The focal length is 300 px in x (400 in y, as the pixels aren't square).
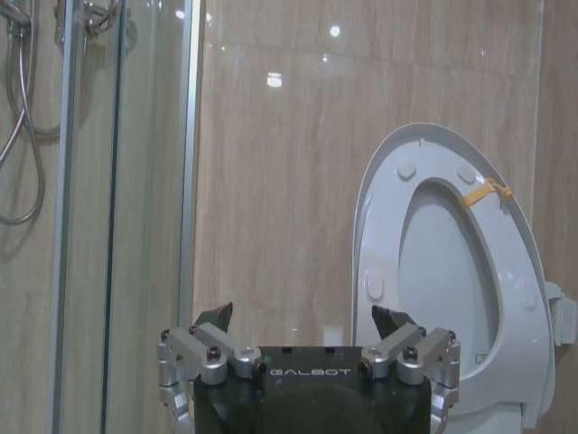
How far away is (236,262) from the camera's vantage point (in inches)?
33.02

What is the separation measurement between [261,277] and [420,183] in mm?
456

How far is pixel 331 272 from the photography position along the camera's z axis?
0.865 meters

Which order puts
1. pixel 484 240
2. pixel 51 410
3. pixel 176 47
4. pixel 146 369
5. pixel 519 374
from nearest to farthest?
pixel 51 410 < pixel 519 374 < pixel 484 240 < pixel 146 369 < pixel 176 47

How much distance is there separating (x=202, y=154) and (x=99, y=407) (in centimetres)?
53.4

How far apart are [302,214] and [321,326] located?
0.249m

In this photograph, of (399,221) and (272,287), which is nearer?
(399,221)

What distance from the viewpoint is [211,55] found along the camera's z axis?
2.841ft

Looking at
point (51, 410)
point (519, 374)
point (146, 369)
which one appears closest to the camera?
point (51, 410)

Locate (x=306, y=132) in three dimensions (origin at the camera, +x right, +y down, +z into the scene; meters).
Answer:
(0.048, -0.198, 0.878)

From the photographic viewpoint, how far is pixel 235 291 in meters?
0.832

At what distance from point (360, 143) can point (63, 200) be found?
733 mm

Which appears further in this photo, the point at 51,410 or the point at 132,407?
the point at 132,407

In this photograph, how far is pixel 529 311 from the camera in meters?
0.548

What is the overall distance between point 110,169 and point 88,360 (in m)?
0.215

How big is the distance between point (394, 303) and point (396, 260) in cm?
6.5

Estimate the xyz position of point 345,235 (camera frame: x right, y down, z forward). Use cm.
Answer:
(16.3, 3.2, 87.4)

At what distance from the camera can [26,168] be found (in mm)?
856

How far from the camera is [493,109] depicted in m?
0.924

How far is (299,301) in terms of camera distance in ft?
2.783

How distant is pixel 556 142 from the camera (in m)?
0.869

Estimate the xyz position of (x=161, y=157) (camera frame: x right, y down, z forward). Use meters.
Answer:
(-0.306, -0.113, 0.700)

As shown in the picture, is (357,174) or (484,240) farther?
(357,174)
